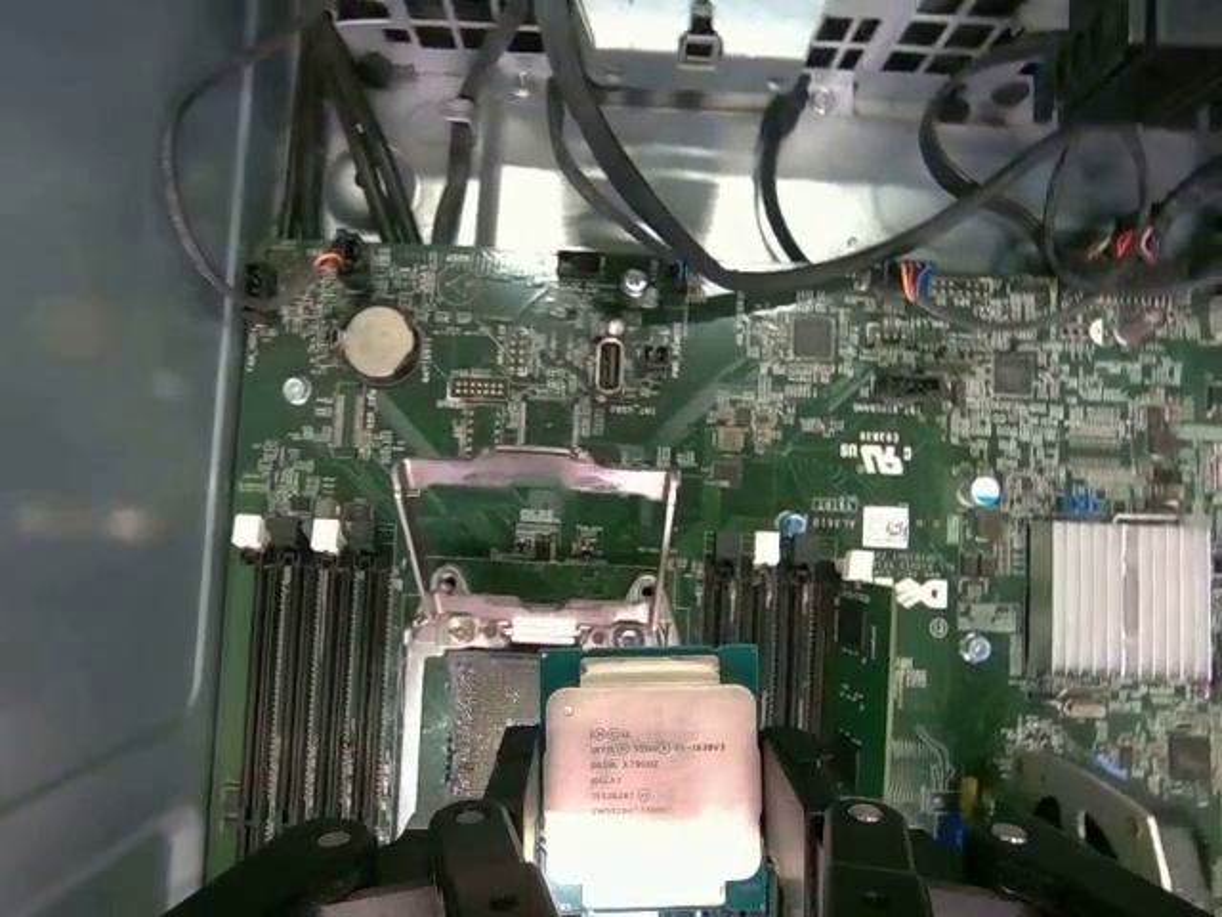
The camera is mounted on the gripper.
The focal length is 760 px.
I need the width of the coin battery. Use cm. Round it. Spell it out.

two centimetres

What's the distance between the coin battery seen at (379, 341) and the finned heat sink seen at (1127, 602)? Use cm. Round it. Spell it out.

twenty-two centimetres

